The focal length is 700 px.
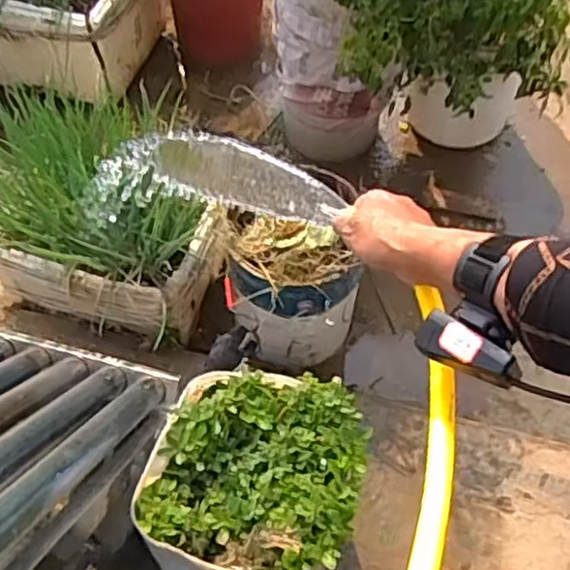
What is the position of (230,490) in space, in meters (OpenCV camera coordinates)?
(-0.078, 0.295, 0.987)

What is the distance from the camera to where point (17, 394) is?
3.625 ft

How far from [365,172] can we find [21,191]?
959 millimetres

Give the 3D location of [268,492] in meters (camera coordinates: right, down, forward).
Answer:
(-0.023, 0.291, 0.966)

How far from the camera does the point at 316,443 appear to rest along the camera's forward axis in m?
1.000

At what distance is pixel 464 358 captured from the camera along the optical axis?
0.471 m

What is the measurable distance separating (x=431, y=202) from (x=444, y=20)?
0.532 metres

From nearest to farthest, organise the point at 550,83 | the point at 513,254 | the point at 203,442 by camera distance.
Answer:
1. the point at 513,254
2. the point at 203,442
3. the point at 550,83

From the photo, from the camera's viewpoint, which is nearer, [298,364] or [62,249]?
[62,249]

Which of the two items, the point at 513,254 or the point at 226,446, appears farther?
the point at 226,446

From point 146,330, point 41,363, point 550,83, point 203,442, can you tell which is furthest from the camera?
point 550,83

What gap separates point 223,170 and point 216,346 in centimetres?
59.5

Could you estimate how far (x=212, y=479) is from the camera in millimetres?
992

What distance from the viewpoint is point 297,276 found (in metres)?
1.293

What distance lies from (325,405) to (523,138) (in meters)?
1.222

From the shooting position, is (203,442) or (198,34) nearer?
(203,442)

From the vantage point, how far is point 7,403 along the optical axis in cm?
107.4

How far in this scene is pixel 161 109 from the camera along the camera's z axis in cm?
193.3

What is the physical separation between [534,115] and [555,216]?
28.2 cm

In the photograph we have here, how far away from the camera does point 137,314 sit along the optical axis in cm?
141.8

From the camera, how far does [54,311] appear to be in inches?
60.09

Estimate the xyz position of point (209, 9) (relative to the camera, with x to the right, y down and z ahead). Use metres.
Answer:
(-0.213, -0.771, 2.009)

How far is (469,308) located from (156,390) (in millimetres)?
883
